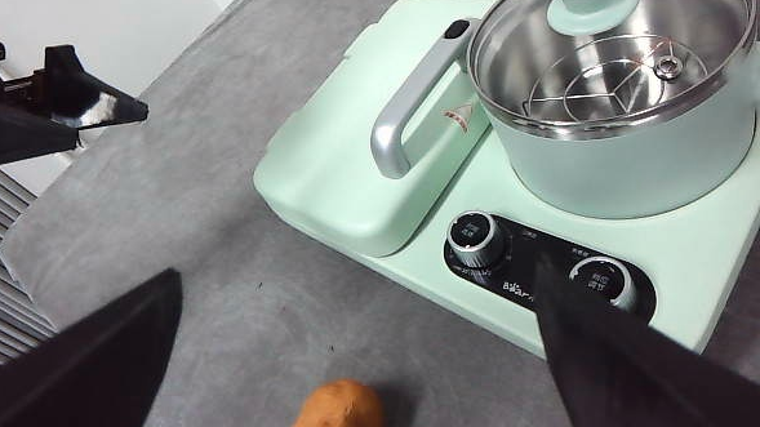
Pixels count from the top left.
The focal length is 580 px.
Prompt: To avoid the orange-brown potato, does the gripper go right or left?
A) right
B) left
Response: A

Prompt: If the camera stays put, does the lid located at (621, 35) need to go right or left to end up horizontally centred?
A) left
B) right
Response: A

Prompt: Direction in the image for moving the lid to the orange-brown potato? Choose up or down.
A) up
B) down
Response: B

